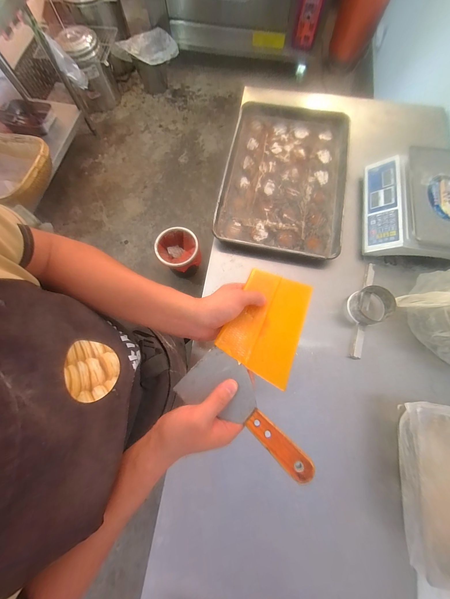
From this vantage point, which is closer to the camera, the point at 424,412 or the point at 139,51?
the point at 424,412

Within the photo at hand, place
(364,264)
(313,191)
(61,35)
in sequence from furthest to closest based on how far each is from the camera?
(61,35) → (313,191) → (364,264)

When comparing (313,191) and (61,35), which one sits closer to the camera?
(313,191)

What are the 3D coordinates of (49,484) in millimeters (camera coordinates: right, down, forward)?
(-164, 174, 210)

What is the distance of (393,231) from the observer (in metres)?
0.66

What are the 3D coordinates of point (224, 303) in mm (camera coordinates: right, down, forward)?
(-1, 6, 320)

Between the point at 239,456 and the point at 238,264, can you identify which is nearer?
the point at 239,456

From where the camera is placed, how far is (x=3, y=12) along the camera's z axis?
1.11 m

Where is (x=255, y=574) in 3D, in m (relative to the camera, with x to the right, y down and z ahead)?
(0.074, 0.672, 0.547)

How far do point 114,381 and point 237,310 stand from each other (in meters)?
0.19

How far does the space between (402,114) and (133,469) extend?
55.81 inches

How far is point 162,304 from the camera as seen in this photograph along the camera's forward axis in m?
0.33

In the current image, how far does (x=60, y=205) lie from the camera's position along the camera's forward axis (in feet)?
5.84

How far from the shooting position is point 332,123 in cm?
86.9

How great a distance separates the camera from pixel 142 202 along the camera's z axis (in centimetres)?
174.2

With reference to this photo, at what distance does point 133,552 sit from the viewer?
1.15 m

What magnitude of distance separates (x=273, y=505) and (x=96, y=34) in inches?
122.97

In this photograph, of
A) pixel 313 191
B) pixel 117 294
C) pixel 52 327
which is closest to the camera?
pixel 52 327

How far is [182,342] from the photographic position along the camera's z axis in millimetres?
738

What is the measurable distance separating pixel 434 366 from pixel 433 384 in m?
0.05

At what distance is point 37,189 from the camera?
4.644 feet

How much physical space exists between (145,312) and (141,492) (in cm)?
22.3

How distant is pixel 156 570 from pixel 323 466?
0.47 meters
